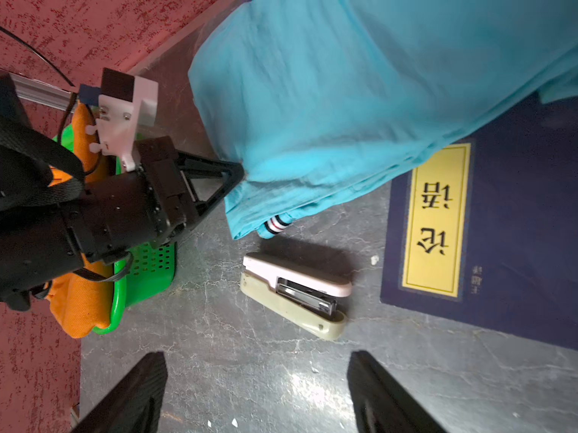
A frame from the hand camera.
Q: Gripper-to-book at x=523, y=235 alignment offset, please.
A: right: 157 millimeters and up: 16 millimeters
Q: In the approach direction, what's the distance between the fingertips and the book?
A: 68 millimeters
